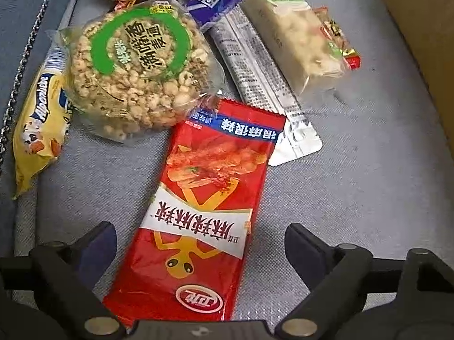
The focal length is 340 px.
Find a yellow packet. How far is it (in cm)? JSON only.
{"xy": [43, 126], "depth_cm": 17.3}
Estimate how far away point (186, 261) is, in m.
0.159
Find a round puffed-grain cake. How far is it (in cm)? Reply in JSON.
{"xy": [138, 67], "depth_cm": 18.1}
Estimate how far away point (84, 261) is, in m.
0.106
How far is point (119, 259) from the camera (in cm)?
17.1
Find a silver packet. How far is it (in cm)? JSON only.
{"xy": [257, 72], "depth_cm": 22.3}
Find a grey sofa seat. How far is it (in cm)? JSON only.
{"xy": [371, 184], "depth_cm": 19.8}
